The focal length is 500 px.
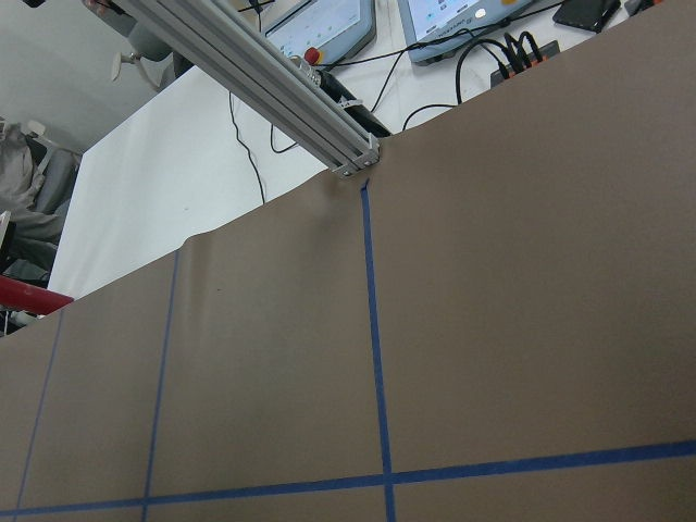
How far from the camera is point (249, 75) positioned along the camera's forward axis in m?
0.512

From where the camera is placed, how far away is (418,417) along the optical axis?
1.598 ft

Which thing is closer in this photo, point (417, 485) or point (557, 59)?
point (417, 485)

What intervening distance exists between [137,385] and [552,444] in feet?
2.120

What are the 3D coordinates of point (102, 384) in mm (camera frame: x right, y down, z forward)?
(-429, 218, 874)

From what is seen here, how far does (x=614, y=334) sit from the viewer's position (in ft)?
1.336

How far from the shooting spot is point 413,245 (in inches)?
22.24

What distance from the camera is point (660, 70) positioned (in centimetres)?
46.1

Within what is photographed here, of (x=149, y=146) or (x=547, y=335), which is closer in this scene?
(x=547, y=335)

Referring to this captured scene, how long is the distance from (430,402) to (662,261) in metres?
0.236

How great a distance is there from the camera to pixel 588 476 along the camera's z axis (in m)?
0.383

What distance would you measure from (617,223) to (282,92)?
0.351 meters

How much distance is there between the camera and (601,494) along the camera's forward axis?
1.228 feet

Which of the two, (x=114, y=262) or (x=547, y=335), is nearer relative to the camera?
(x=547, y=335)

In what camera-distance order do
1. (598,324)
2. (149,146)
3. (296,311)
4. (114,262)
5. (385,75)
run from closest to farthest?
(598,324) → (296,311) → (385,75) → (114,262) → (149,146)

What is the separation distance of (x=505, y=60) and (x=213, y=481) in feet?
2.232

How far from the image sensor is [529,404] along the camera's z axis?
0.429 metres

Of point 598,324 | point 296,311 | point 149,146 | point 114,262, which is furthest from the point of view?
point 149,146

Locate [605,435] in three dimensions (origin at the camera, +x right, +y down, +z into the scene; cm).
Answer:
(19.7, 13.6, 38.6)

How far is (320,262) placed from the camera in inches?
25.51

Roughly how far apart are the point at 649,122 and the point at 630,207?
0.084m

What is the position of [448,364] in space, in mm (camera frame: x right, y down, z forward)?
(96, 102, 487)

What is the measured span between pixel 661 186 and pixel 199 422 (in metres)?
0.604
